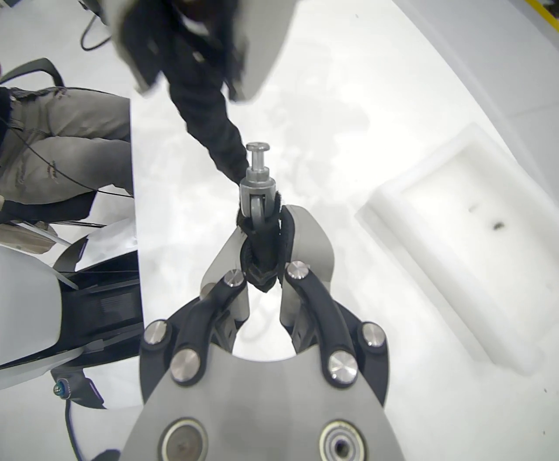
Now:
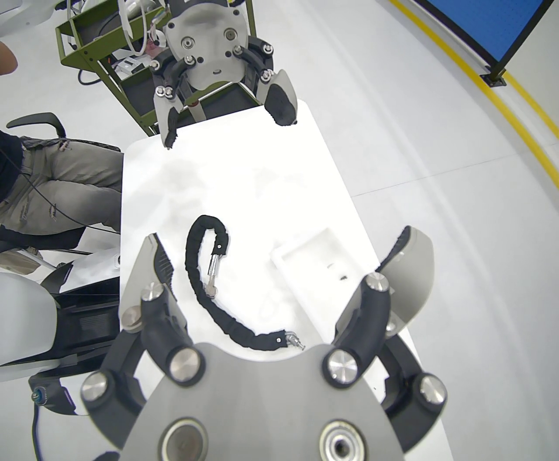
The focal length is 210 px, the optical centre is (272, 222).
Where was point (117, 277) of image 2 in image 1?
[135, 251]
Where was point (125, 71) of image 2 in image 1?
hidden
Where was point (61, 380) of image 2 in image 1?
[84, 370]
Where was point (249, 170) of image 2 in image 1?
[309, 76]
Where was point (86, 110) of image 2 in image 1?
[92, 76]
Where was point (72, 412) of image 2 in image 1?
[101, 406]
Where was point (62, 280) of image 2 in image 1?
[77, 257]
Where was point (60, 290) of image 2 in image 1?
[76, 268]
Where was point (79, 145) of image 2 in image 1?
[78, 92]
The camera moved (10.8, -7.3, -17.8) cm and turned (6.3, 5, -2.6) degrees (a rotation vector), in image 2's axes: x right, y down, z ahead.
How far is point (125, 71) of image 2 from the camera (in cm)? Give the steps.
Match in image 1: hidden, so can't triangulate
Depth by eye ≈ 162.6 cm
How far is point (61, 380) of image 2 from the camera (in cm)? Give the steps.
Match in image 1: (84, 370)
Lens distortion: too large to triangulate
Depth by eye ≈ 65.6 cm
